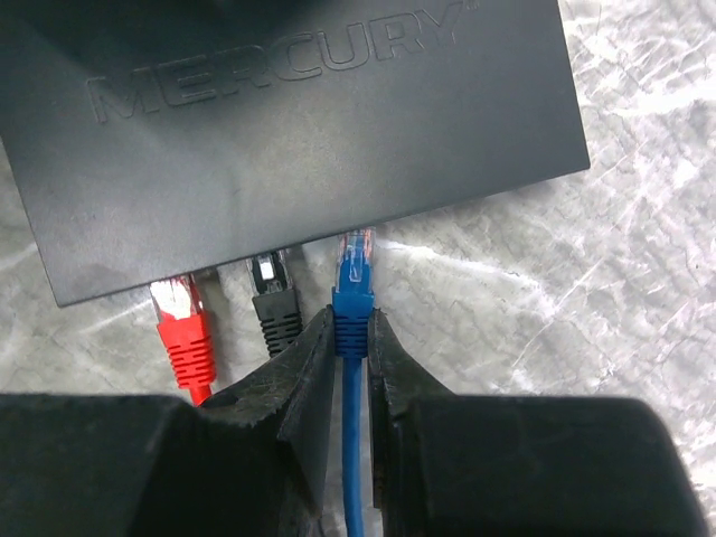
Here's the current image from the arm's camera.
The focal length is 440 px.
hey which is further back, the spot at (477, 159) or the spot at (391, 271) -> The spot at (391, 271)
How distant is the spot at (300, 159) from the spot at (698, 424) (mm)? No need to be exact. -> 186 mm
checking depth order, the spot at (698, 424) or the spot at (300, 159) nearer the camera? -> The spot at (300, 159)
Based on this photo, what's the distance between the spot at (477, 159) and the spot at (510, 254) (mm)? No need to be exact. -> 45 mm
Tell me how far into the scene the spot at (510, 254) sits, measured from the camera. [mm] No need to be exact. -> 159 mm
How far off is the spot at (416, 106) from whoever took this picture (mm)? No need to be exact. -> 126 mm
